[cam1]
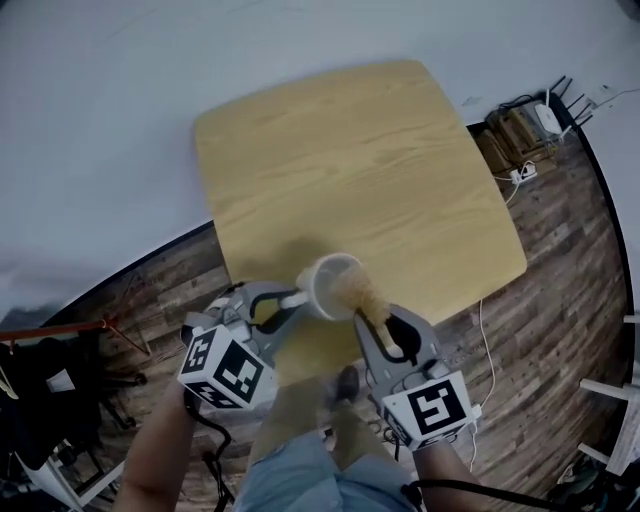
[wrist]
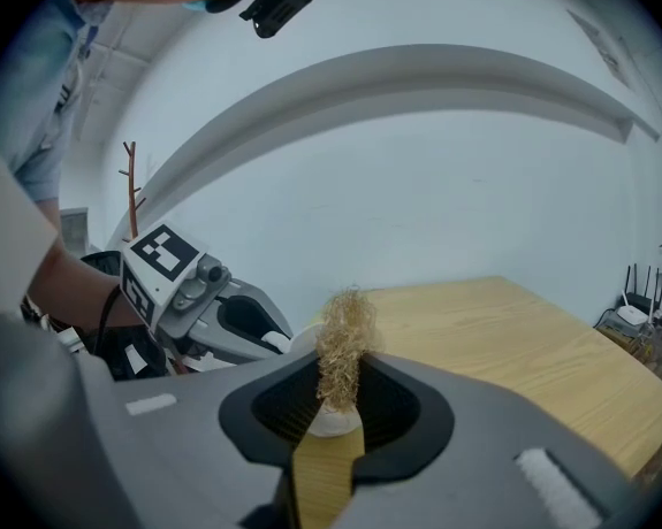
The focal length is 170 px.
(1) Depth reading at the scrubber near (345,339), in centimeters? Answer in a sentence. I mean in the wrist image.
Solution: Looking through the camera, the scrubber near (345,339) is about 9.5 centimeters away.
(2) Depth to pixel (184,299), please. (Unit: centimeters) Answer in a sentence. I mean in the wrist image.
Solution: Along the camera's viewing axis, pixel (184,299) is 13.7 centimeters out.
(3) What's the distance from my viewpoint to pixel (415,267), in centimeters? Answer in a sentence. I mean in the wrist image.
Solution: In camera coordinates, pixel (415,267) has a depth of 53.3 centimeters.
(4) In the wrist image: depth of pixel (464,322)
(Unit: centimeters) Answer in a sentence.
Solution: Along the camera's viewing axis, pixel (464,322) is 28.1 centimeters out.
